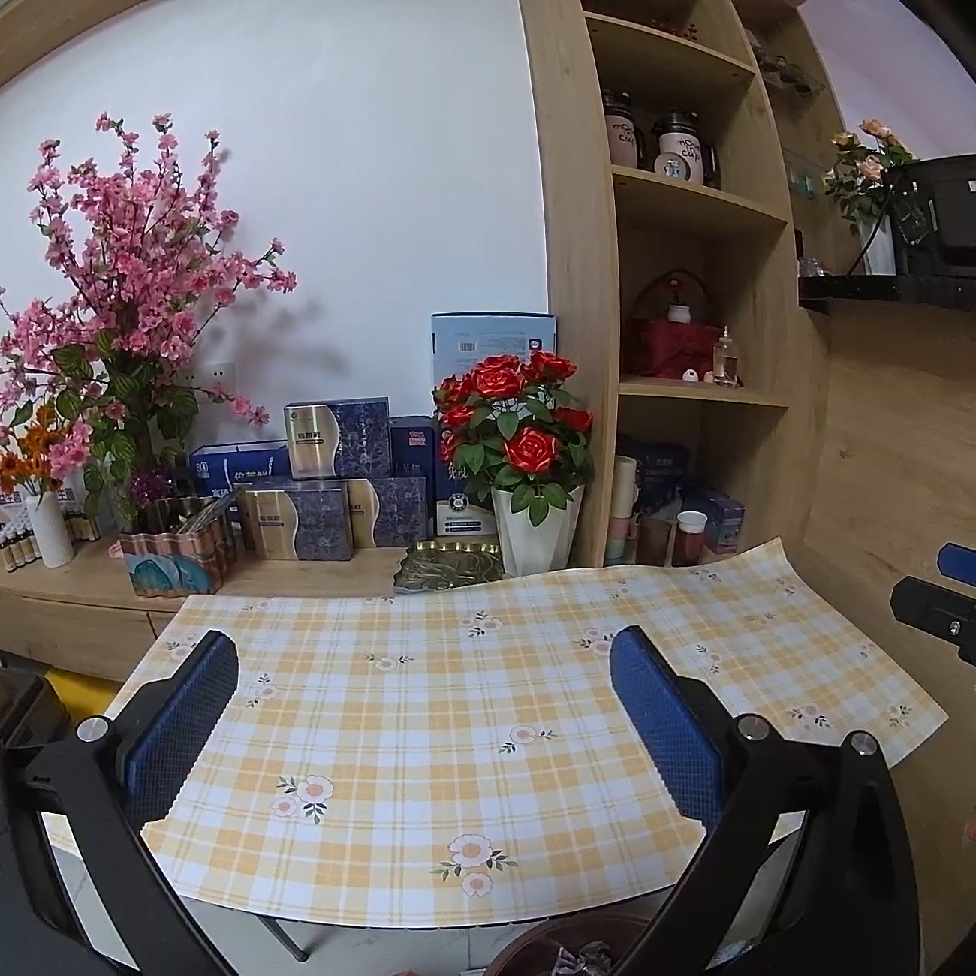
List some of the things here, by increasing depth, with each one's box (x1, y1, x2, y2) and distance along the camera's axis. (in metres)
yellow plaid tablecloth: [109, 541, 946, 927], 0.451 m
red rose plant: [433, 351, 592, 526], 0.693 m
glass bottle: [712, 324, 738, 387], 0.753 m
white vase: [493, 486, 584, 577], 0.824 m
red handbag: [622, 269, 722, 380], 0.860 m
cardboard box: [682, 484, 745, 555], 0.869 m
white vase: [26, 491, 74, 568], 0.929 m
cardboard box: [285, 397, 391, 480], 0.932 m
metal tray: [393, 538, 503, 594], 0.942 m
cardboard box: [432, 312, 556, 387], 0.950 m
cardboard box: [239, 477, 354, 561], 0.954 m
cardboard box: [390, 416, 438, 538], 0.997 m
cardboard box: [345, 477, 429, 548], 0.998 m
cardboard box: [616, 435, 690, 516], 1.026 m
blue gift box: [190, 441, 291, 524], 1.035 m
cardboard box: [435, 437, 497, 537], 1.057 m

